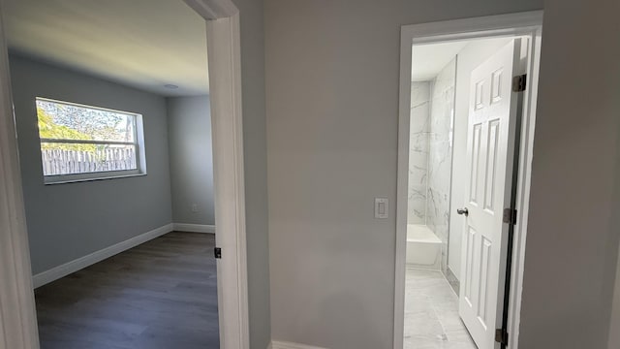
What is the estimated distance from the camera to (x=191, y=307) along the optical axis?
8.34 ft

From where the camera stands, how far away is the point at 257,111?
1541 mm

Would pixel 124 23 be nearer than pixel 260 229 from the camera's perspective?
No

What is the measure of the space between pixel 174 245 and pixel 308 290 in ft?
10.9

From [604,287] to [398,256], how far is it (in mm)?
1229

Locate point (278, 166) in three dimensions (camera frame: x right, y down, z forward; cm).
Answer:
(-21, -5, 171)

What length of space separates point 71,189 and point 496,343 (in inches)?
180

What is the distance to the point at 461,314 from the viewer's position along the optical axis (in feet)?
7.30

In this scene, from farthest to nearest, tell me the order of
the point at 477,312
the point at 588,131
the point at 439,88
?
the point at 439,88 → the point at 477,312 → the point at 588,131

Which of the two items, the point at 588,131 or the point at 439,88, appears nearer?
the point at 588,131

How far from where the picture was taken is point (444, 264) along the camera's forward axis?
3150mm

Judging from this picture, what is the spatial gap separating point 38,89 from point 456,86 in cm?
463

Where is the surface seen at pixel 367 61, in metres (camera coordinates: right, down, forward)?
(0.34, -0.67, 1.54)

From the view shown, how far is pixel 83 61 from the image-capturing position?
113 inches

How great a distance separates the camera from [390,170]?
1568 mm

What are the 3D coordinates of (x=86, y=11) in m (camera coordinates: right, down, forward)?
(-1.57, -1.14, 1.82)

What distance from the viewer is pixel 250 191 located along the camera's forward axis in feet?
4.81

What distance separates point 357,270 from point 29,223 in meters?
3.58

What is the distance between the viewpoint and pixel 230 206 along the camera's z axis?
1317 millimetres

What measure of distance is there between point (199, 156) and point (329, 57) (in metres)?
3.80

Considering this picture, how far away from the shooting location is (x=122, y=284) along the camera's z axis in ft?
9.83

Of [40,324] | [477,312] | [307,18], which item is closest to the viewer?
[307,18]

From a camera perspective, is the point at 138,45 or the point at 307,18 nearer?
the point at 307,18
